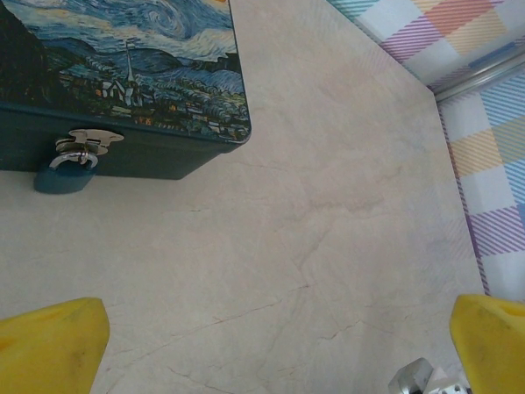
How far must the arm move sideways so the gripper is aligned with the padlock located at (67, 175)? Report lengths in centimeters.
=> Just about 10.9 cm left.
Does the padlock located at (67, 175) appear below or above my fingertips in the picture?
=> The padlock located at (67, 175) appears above the fingertips in the picture.
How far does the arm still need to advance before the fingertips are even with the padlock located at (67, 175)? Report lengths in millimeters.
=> About 93 mm.
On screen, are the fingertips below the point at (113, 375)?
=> No.
